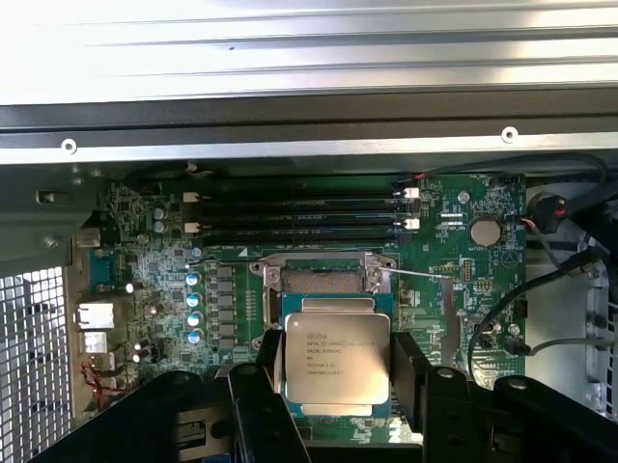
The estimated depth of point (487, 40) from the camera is 11.0 in.
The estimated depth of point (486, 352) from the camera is 10.6 in.
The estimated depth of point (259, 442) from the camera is 2.9 in.
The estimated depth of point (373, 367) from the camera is 5.6 in.
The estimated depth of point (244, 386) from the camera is 3.9 in.
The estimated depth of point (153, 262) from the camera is 10.8 in.
